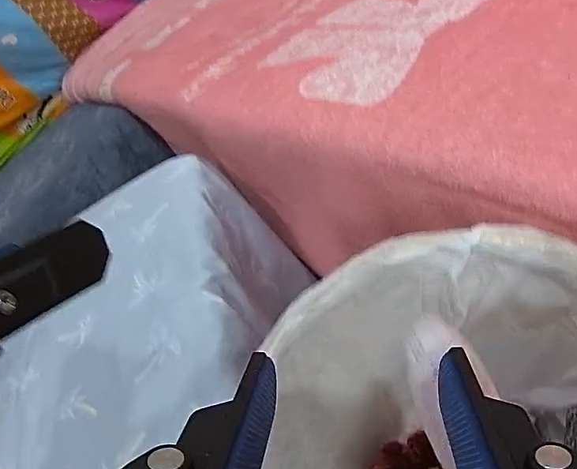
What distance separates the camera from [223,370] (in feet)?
1.07

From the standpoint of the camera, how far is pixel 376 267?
0.30 m

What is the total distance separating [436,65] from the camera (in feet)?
1.29

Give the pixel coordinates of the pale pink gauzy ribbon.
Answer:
(428, 350)

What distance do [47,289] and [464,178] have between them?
0.877ft

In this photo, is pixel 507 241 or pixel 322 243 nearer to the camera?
pixel 507 241

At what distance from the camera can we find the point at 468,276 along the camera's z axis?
11.61 inches

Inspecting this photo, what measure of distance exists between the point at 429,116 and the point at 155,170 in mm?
364

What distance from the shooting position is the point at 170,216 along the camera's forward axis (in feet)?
1.62

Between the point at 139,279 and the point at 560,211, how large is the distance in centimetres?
35.6

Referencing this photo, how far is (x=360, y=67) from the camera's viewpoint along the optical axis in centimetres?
43.7

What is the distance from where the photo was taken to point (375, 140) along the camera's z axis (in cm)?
36.4

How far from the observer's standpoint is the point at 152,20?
1060 millimetres

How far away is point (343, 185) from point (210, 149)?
0.823 feet

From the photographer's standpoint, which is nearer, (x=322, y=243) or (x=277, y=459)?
(x=277, y=459)

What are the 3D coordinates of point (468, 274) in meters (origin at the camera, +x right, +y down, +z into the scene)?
(0.113, 0.025, 0.294)

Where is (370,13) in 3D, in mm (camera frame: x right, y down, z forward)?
(90, -262, 531)

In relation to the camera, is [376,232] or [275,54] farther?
[275,54]
